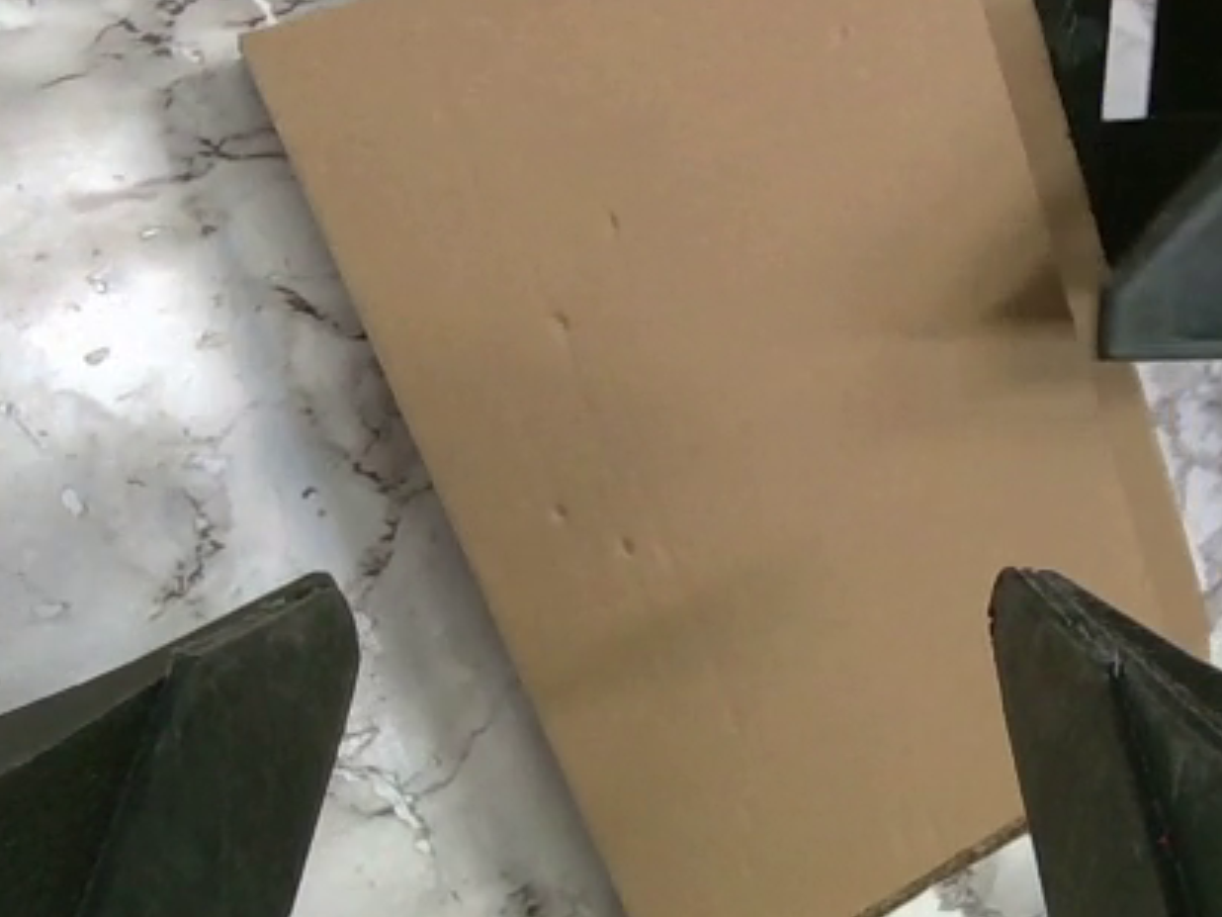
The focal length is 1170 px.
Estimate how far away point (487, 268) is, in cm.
20.2
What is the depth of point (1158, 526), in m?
0.26
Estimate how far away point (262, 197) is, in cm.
21.0
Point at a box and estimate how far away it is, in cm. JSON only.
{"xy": [674, 197], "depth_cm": 21.1}
